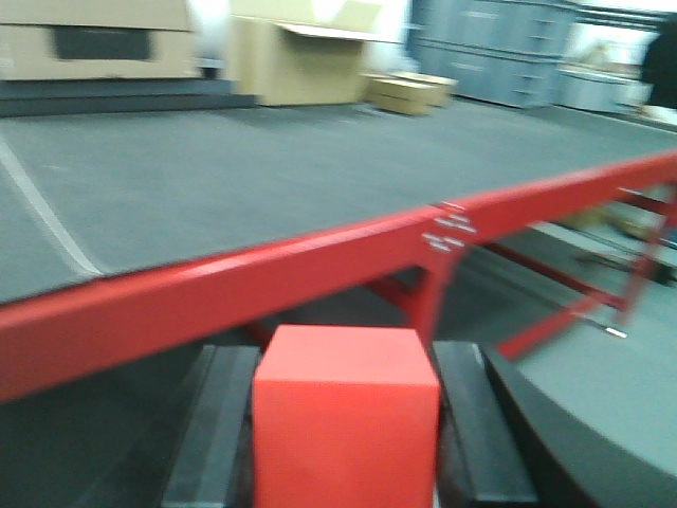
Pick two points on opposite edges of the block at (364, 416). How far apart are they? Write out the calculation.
Actual size ~ 3.3 cm
Endpoints: (253, 416), (438, 416)
Apparent size = 438 - 253 = 185 px
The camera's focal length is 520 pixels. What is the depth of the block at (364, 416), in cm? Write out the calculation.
Depth = focal length * actual size / apparent size = 520 * 3.3 / 185 = 9.3 cm
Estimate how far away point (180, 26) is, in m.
1.352
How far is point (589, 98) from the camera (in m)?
2.235
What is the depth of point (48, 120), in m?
1.249
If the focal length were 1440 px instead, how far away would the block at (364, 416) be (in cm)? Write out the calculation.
Depth = focal length * actual size / apparent size = 1440 * 3.3 / 185 = 25.7 cm
